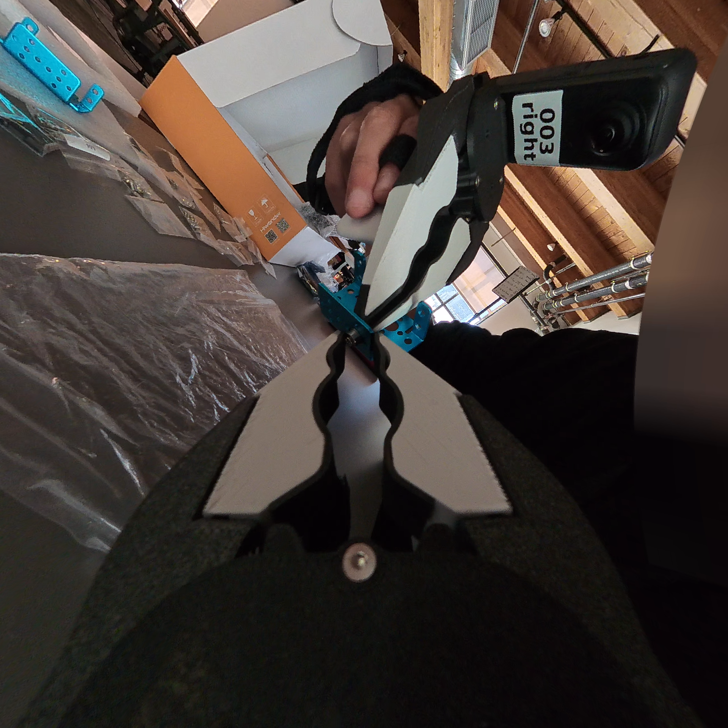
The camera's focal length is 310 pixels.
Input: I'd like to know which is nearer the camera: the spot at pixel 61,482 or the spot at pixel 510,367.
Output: The spot at pixel 61,482.
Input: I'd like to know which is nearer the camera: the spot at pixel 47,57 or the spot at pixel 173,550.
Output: The spot at pixel 173,550.
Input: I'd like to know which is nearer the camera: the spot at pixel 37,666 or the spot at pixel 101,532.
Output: The spot at pixel 37,666.
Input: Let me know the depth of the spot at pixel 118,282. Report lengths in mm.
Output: 197 mm.
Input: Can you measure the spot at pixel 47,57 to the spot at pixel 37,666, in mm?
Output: 405 mm.
